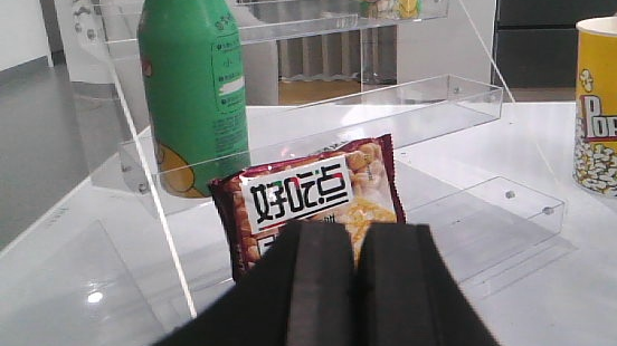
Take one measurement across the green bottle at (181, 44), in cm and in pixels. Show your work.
True span ≈ 6.5 cm
Endpoints: (138, 49), (241, 39)
Span in pixels = √((241 − 138)² + (49 − 39)²) = 103 px
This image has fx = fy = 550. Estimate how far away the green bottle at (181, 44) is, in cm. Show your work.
Distance = focal length × true span / span in pixels = 550 × 6.5 / 103 = 34.7 cm
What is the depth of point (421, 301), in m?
0.085
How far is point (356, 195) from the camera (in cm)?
39.3
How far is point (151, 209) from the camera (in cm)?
35.8
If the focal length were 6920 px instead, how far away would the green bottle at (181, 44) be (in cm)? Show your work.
Distance = focal length × true span / span in pixels = 6920 × 6.5 / 103 = 436.7 cm
